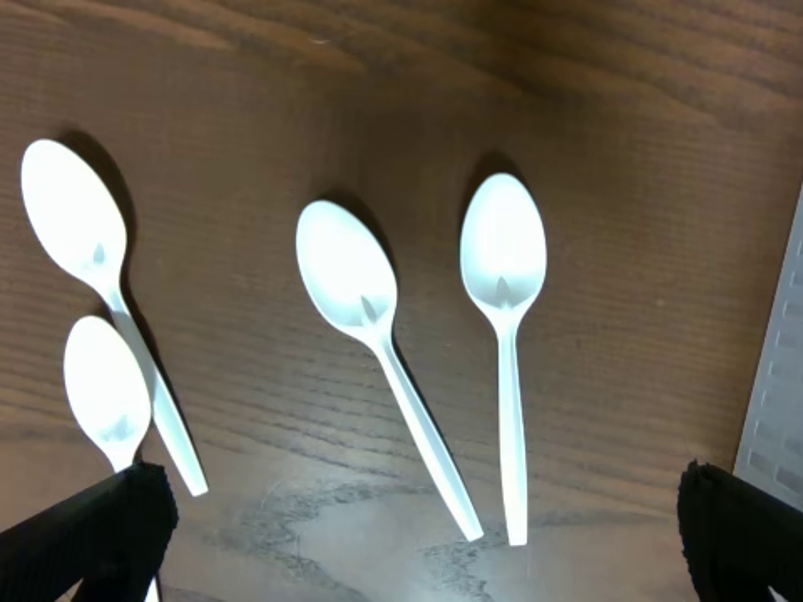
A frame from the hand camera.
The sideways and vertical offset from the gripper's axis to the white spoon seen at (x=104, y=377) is 5.4 inches left and 2.4 inches down.
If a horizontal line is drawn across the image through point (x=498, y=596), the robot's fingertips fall above it.
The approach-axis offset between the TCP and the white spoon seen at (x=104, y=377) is 5.0 inches.
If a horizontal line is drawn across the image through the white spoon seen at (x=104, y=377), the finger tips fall below it.
